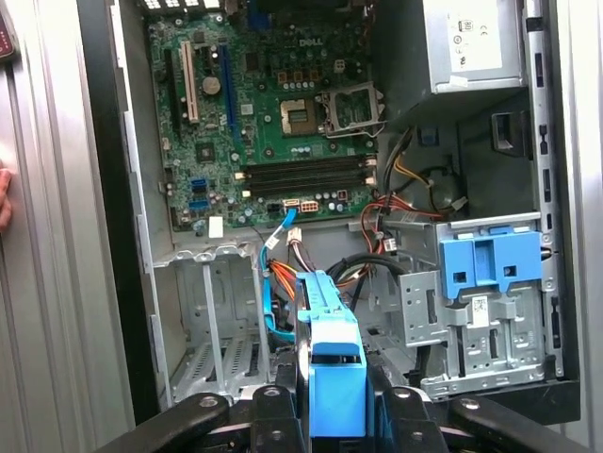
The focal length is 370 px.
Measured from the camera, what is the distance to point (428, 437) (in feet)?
0.292

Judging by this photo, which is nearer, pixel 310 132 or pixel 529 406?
pixel 529 406

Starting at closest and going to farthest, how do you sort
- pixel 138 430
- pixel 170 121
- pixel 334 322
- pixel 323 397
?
pixel 138 430 < pixel 323 397 < pixel 334 322 < pixel 170 121

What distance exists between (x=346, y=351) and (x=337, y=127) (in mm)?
331

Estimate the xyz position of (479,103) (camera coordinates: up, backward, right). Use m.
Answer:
(0.121, -0.350, 0.168)

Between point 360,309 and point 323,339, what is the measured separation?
1.076 feet

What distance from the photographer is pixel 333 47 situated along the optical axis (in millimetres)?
430

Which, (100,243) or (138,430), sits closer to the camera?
(138,430)

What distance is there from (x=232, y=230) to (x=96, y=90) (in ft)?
0.684

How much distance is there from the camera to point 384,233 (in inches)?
16.31

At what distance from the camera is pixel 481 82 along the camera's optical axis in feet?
0.994

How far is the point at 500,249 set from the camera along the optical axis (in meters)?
0.298

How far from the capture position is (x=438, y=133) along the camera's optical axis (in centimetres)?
45.7

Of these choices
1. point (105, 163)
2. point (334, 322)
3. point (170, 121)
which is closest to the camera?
point (334, 322)

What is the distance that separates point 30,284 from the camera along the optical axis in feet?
1.423

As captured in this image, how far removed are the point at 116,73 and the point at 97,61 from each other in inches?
0.54

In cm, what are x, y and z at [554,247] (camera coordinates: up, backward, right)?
(-1.4, -30.5, 20.9)

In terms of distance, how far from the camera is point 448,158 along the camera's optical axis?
460mm

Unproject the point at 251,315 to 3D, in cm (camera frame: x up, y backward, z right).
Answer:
(-10.3, -45.4, -6.1)

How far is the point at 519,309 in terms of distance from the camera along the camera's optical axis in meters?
0.312

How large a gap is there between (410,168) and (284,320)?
23.8cm

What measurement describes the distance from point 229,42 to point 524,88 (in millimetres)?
307
